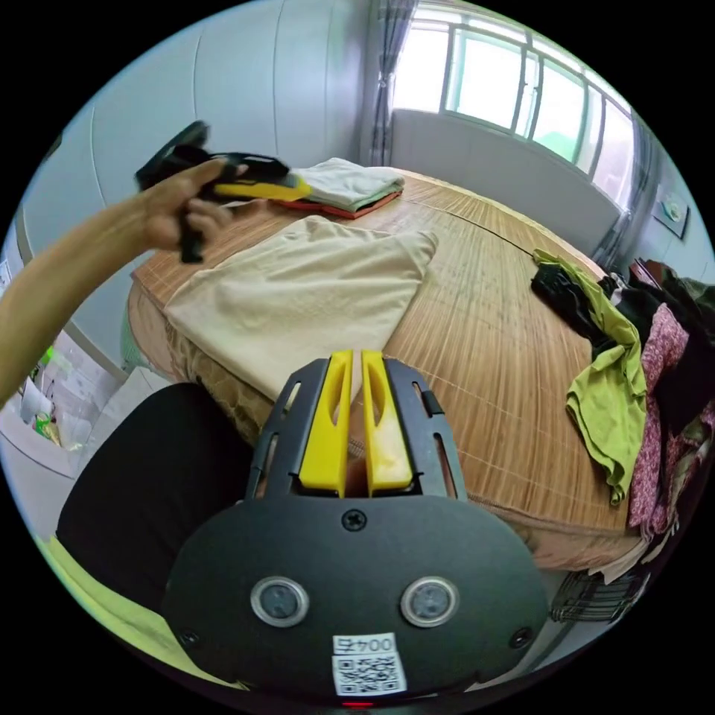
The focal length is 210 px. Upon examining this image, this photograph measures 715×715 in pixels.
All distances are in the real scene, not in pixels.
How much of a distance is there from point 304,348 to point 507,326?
1.325 ft

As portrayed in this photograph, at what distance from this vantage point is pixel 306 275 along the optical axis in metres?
0.355

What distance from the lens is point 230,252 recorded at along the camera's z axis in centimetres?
44.6

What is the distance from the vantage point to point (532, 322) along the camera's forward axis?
1.271 ft

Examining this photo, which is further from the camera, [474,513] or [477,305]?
[477,305]

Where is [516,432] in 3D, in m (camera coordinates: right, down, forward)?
(0.237, 0.101, 0.248)

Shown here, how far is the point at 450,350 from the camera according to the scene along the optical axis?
1.053 ft

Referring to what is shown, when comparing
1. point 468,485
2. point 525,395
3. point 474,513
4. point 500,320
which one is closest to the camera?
point 474,513

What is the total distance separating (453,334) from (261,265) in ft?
1.271

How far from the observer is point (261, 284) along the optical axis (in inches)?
13.12

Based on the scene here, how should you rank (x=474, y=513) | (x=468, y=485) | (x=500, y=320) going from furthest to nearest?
(x=500, y=320)
(x=468, y=485)
(x=474, y=513)

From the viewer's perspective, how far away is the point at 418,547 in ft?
0.127

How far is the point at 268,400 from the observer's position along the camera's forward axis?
26.4cm

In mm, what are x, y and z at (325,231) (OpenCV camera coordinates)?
(-82, -331, 448)

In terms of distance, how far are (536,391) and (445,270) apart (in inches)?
13.36

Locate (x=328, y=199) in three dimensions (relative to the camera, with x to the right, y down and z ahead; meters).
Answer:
(-0.104, -0.555, 0.565)

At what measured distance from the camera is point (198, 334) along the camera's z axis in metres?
0.271

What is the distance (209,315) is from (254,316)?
8.6 centimetres

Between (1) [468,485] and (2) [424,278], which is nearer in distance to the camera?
(1) [468,485]

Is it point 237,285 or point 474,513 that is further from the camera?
point 237,285

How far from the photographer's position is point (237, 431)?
287 mm

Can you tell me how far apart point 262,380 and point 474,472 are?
0.295 meters

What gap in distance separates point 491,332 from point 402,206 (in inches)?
27.16
